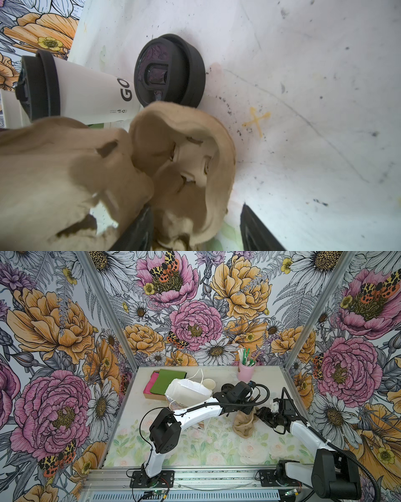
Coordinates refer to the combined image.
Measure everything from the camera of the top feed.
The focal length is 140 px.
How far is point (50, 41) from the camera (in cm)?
46.5
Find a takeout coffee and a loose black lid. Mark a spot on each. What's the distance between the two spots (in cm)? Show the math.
Takeout coffee: at (87, 93), depth ≈ 17.4 cm
Loose black lid: at (169, 69), depth ≈ 13.1 cm
Difference across the image ≈ 11.1 cm
Depth difference = 17.4 - 13.1 = 4.3 cm
Total distance = √(difference across the image² + depth difference²) = √(11.1² + 4.3²) = 11.9 cm
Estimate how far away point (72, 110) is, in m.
0.17
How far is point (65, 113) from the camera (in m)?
0.16
